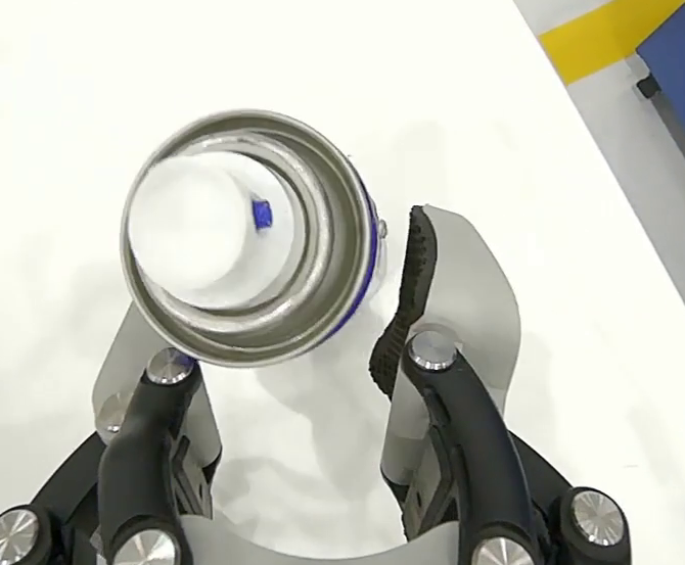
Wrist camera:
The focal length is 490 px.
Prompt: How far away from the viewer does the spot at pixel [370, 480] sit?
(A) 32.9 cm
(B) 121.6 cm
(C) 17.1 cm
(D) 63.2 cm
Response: (C) 17.1 cm

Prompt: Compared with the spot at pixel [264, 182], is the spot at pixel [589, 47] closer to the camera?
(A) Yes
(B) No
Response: (B) No

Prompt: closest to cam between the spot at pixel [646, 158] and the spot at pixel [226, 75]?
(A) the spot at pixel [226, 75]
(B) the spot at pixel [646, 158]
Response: (A) the spot at pixel [226, 75]

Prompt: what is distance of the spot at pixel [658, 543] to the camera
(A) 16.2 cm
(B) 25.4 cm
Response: (A) 16.2 cm

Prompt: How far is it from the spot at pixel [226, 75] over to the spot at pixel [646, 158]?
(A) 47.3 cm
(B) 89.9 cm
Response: (B) 89.9 cm

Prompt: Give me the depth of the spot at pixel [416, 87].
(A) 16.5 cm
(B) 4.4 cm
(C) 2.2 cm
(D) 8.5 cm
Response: (A) 16.5 cm

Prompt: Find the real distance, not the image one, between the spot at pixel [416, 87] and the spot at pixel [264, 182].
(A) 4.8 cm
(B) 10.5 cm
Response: (B) 10.5 cm

